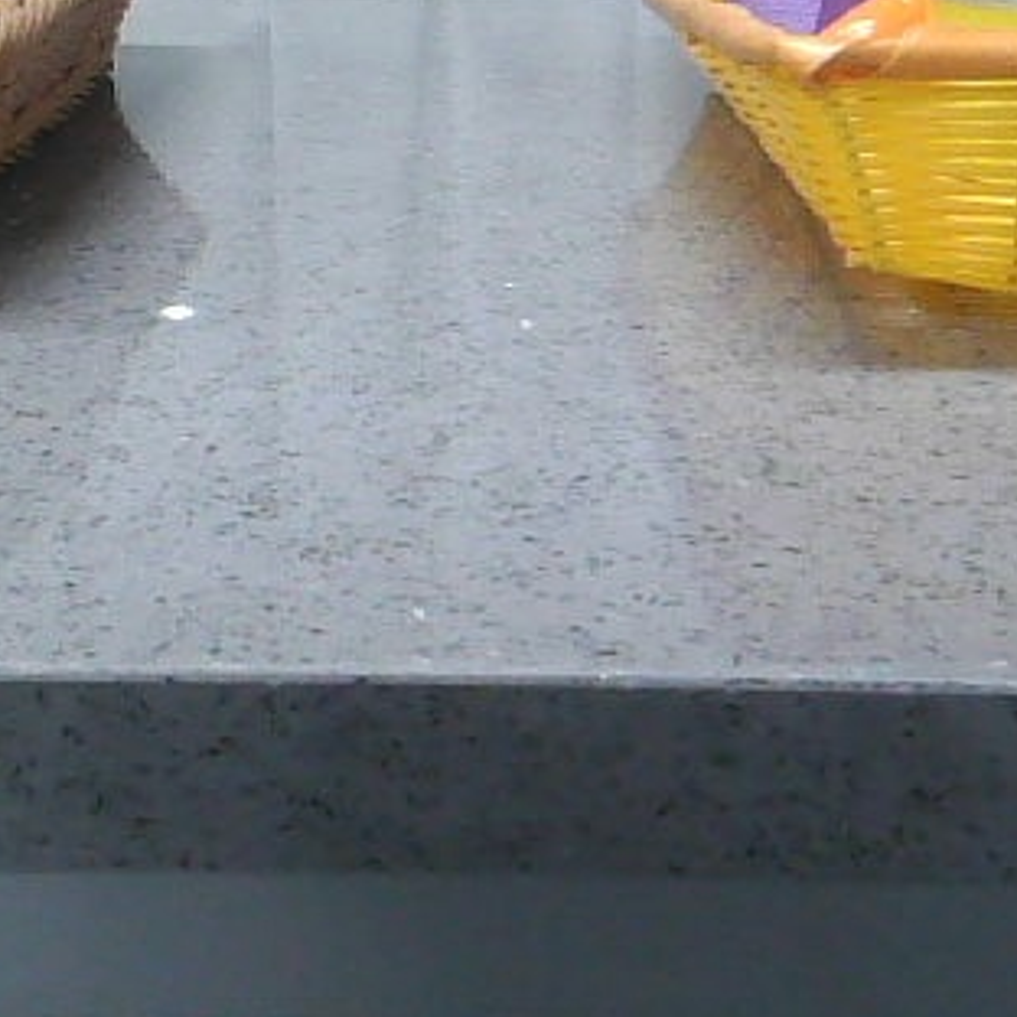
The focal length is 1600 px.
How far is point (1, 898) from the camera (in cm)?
29.4
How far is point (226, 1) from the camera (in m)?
0.843
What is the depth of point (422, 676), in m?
0.252
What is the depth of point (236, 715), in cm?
25.5
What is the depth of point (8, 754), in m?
0.258
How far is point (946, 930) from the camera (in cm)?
29.3
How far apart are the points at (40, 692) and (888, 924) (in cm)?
15.8
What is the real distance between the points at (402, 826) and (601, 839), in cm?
3.3
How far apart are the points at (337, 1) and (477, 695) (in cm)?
65.1
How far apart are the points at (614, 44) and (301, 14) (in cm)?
16.7
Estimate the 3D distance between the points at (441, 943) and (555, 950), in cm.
2.1
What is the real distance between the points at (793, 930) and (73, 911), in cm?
13.2
